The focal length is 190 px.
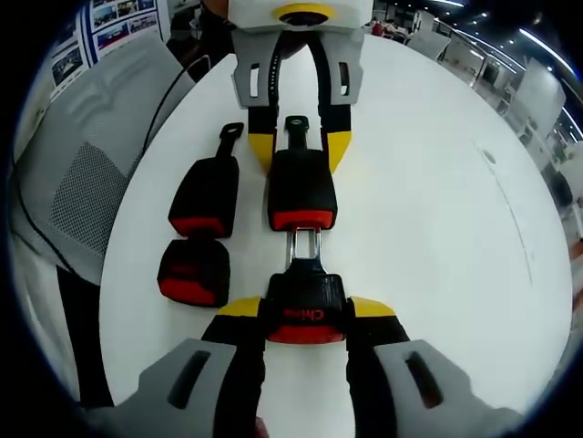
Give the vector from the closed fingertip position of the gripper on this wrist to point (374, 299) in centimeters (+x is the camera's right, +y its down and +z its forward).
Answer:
(5.6, 0.0, 0.3)

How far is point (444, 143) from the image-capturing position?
0.760ft

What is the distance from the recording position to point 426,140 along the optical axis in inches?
9.04

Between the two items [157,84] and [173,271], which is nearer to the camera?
[173,271]

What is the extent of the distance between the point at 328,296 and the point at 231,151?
174 millimetres

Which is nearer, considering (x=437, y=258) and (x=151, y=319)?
(x=151, y=319)

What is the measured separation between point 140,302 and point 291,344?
13.4cm

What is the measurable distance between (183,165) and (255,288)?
0.537 ft

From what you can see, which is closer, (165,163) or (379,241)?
(379,241)

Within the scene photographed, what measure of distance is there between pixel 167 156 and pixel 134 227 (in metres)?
0.10

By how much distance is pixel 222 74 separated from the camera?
0.34m

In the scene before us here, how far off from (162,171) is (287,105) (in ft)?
0.65

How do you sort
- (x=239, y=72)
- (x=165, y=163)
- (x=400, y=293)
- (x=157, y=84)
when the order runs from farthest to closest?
(x=157, y=84) → (x=165, y=163) → (x=400, y=293) → (x=239, y=72)

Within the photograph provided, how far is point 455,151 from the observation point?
8.86 inches

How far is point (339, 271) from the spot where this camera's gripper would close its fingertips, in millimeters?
38

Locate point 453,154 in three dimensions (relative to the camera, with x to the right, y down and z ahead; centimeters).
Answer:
(25.3, -10.1, 22.1)

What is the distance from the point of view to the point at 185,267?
10.9 cm

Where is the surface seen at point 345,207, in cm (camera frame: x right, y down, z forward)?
(4.4, -0.9, 16.8)

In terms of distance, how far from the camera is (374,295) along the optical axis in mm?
130

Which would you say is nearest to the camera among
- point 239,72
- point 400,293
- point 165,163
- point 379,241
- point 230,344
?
point 230,344

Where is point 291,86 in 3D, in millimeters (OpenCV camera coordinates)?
(-9, -237, 291)

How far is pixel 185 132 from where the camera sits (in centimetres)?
22.6

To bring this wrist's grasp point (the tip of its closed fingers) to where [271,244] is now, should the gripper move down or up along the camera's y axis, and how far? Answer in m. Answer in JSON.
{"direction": "up", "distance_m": 0.041}

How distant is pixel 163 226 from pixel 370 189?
0.672 ft

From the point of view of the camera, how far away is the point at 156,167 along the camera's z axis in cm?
19.3

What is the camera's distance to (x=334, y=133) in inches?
5.72

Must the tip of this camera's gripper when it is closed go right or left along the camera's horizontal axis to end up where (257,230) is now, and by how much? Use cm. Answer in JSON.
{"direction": "left", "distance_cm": 3.5}
